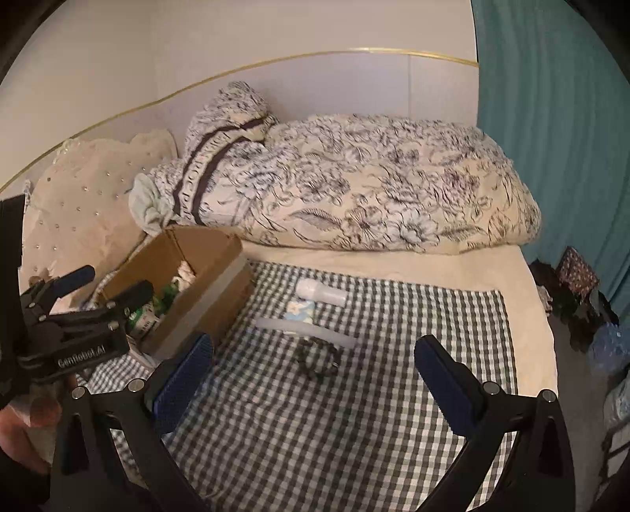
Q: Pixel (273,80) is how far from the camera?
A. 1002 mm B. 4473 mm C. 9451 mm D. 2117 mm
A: A
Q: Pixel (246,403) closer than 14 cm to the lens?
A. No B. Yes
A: A
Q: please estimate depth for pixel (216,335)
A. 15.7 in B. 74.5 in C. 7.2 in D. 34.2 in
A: A
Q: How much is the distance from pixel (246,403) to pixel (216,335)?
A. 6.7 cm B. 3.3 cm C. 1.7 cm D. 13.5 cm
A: D
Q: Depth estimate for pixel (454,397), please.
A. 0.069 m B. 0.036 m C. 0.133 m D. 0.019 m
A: A
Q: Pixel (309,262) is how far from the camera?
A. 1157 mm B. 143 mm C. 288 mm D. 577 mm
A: D
